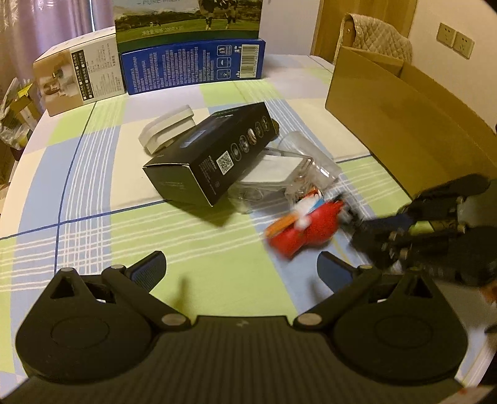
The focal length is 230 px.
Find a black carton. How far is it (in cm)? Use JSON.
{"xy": [211, 155], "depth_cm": 18.9}
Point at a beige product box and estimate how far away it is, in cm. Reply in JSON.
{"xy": [78, 75], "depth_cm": 31.0}
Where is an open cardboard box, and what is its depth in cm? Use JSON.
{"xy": [413, 124], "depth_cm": 22.8}
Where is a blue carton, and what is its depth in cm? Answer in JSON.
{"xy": [193, 65], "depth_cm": 38.6}
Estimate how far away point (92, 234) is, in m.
0.206
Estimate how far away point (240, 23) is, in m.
0.348
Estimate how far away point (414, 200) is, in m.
0.186
